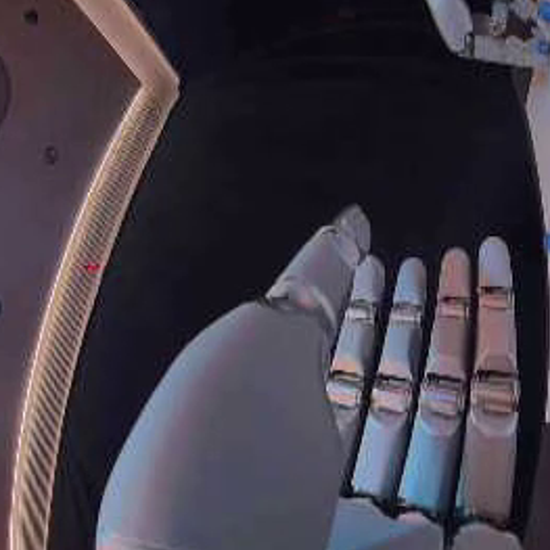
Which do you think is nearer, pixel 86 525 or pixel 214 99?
pixel 86 525

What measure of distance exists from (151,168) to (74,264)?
0.56m

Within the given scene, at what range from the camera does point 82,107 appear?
116.1 centimetres

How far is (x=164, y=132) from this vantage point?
1534 mm

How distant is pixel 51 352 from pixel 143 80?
49.62 inches

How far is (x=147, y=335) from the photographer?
904mm

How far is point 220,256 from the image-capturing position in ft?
2.80

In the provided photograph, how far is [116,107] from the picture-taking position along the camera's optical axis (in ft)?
4.34

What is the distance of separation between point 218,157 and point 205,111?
402 mm

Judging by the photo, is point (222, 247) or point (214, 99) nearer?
point (222, 247)

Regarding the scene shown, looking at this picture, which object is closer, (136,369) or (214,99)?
(136,369)

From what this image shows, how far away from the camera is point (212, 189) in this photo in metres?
1.01

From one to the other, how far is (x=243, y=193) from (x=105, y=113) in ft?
3.28

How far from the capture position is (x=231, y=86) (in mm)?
1293

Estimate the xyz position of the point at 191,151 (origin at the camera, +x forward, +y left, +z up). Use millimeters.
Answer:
(1229, 380, 455)

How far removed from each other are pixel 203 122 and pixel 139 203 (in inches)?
17.64

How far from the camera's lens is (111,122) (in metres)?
1.32

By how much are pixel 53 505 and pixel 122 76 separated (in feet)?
5.70

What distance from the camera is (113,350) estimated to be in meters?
0.98

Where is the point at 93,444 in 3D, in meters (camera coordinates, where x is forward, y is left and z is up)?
(0.847, 0.692, -0.479)

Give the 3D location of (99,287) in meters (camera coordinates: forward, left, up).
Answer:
(1.239, 0.861, -0.026)
